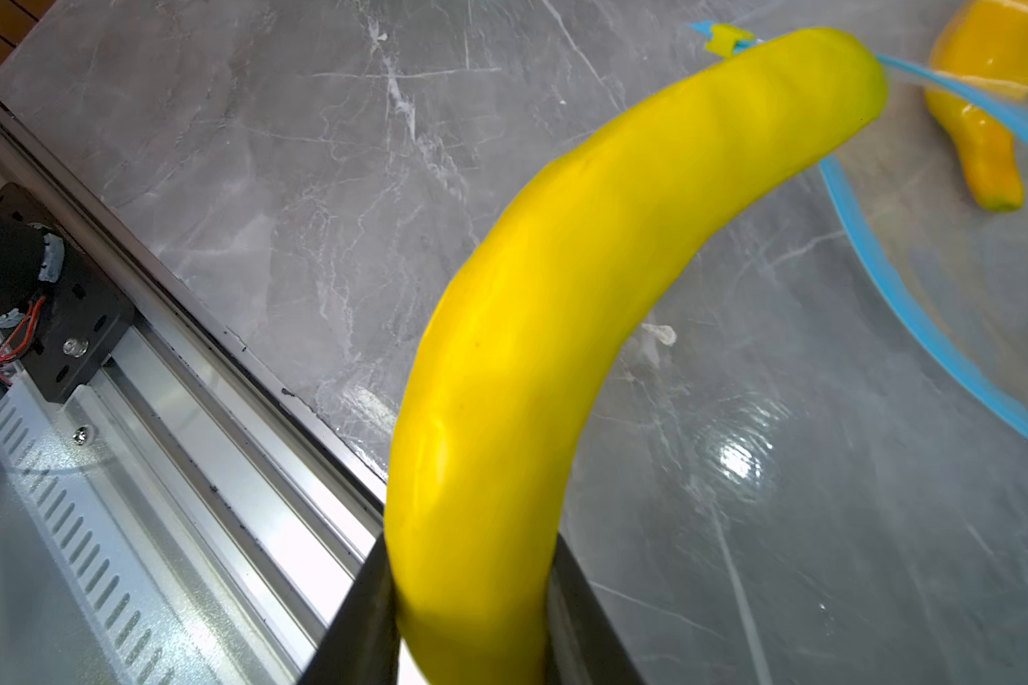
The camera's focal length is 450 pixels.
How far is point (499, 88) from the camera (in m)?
0.26
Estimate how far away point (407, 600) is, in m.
0.07
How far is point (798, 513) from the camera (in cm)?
16.4
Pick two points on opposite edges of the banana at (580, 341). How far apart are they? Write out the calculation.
Actual span ≈ 15.1 cm
Edges: (406, 641), (752, 47)
Apparent span = √((752 − 406)² + (641 − 47)²) = 687 px
